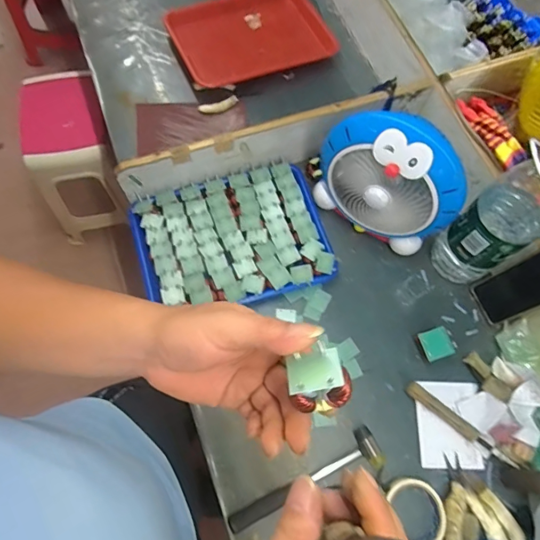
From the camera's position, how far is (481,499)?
646 millimetres

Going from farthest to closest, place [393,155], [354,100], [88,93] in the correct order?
[88,93] → [354,100] → [393,155]

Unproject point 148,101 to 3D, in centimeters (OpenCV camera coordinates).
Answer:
(-26.2, -36.4, 91.1)

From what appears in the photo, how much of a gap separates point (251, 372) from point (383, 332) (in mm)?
469

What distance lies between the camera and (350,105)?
0.767 meters

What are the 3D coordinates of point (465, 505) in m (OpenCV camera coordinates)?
(0.292, 0.352, 0.644)

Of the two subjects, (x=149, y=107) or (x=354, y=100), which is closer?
(x=354, y=100)

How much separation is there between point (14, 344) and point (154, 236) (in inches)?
17.58

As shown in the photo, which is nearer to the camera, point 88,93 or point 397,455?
point 397,455

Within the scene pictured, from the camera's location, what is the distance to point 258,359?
325 mm

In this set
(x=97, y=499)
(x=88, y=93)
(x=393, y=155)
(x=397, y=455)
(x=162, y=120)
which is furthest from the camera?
(x=88, y=93)

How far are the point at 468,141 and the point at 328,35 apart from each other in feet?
1.444

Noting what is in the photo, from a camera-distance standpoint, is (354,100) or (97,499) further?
(354,100)

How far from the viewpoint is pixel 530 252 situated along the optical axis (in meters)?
0.676

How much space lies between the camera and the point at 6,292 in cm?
31.7

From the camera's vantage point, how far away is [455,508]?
0.637 metres

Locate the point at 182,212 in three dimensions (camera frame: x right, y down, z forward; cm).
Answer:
(-16.0, -10.3, 76.7)

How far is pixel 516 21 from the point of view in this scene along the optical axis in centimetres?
97.0

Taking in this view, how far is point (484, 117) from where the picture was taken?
2.671 ft

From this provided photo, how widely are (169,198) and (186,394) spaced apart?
0.507m

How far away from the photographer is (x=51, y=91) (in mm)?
1268

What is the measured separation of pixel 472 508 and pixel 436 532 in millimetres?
65

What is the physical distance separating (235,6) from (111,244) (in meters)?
0.935
